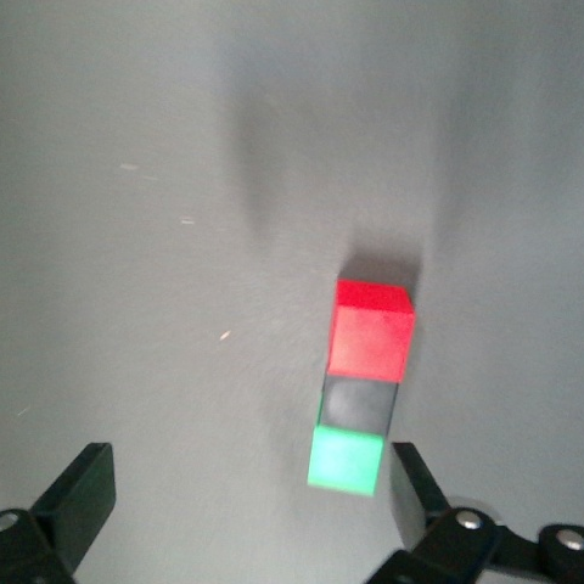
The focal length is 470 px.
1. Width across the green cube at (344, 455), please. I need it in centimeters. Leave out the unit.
3.5
